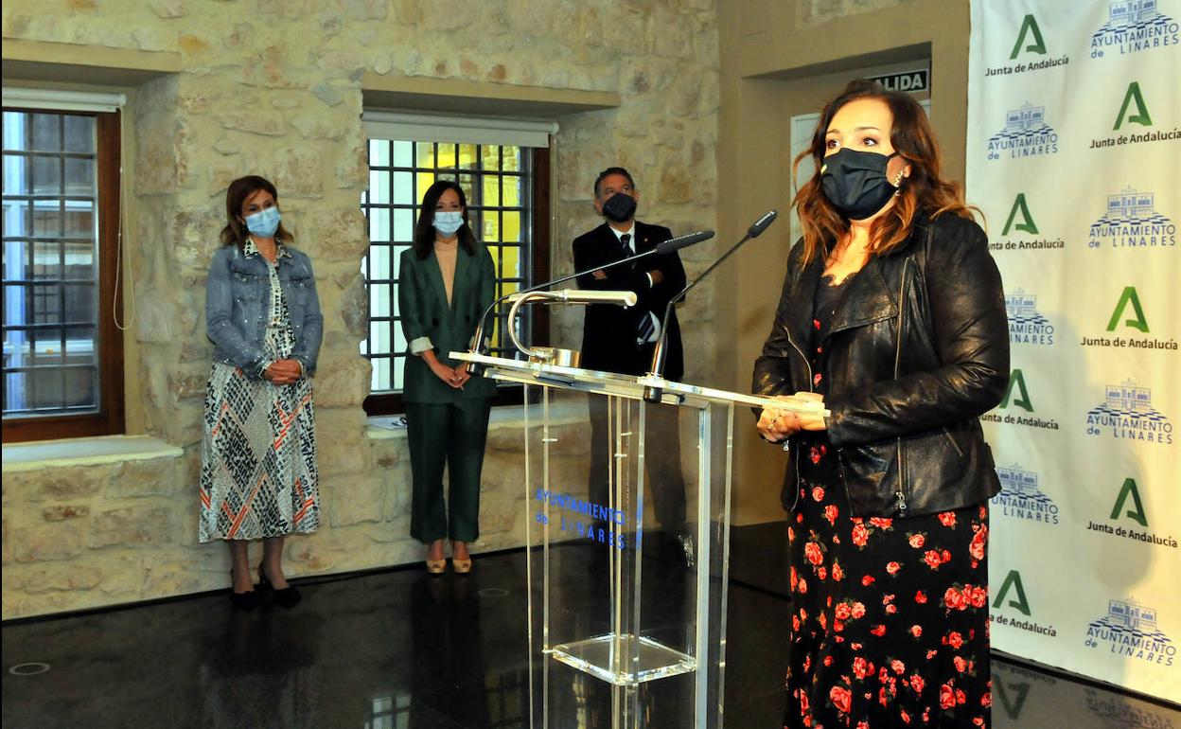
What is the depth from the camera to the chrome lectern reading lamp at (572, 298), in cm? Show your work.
Opposite edges: (508, 297), (637, 297)
Actual span across the line of sight ≈ 23.5 cm
Span in the image = 637 - 508 = 129 px
Focal length ≈ 1230 px
Distance from the camera = focal length × actual span / span in the image = 1230 × 23.5 / 129 = 224.1 cm
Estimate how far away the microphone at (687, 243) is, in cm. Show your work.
Opposite edges: (654, 251), (714, 233)
Actual span across the line of sight ≈ 11.3 cm
Span in the image = √((714 - 654)² + (251 - 233)²) = 63 px
Distance from the camera = focal length × actual span / span in the image = 1230 × 11.3 / 63 = 220.6 cm
